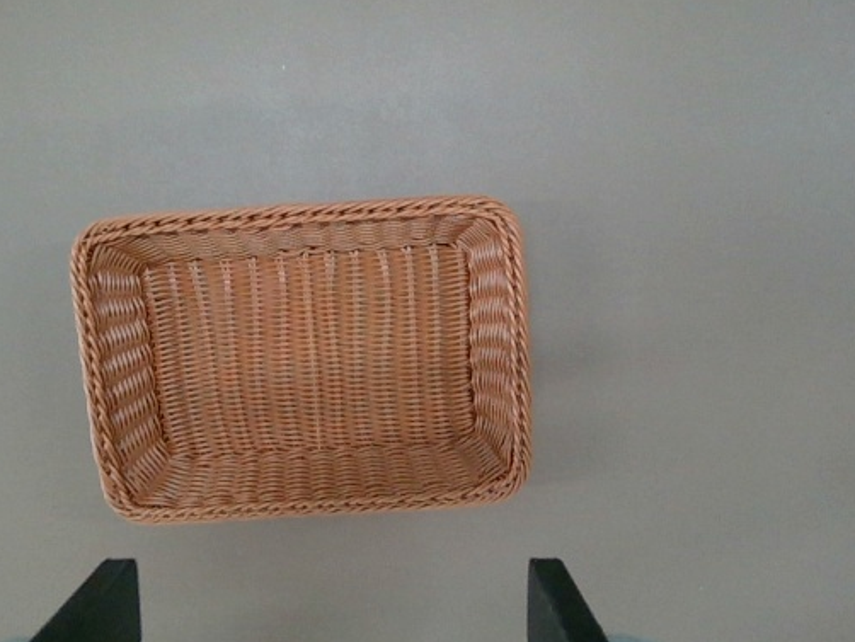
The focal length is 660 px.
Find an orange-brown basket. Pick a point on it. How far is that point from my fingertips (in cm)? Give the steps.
Where the fingertips would meet: pixel (335, 573), depth ≈ 16.4 cm
Orange-brown basket: pixel (293, 360), depth ≈ 56.3 cm
Ahead = object depth - fingertip depth = 56.3 - 16.4 = 39.9 cm
Right of the fingertips ≈ -6.0 cm
Down from the fingertips ≈ -3.2 cm
Total distance = √(ahead² + right² + down²) = √(39.9² + (-6.0)² + (-3.2)²) = 40.5 cm
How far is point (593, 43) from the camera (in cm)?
53.1
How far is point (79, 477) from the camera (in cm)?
57.8
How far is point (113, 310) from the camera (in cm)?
51.9
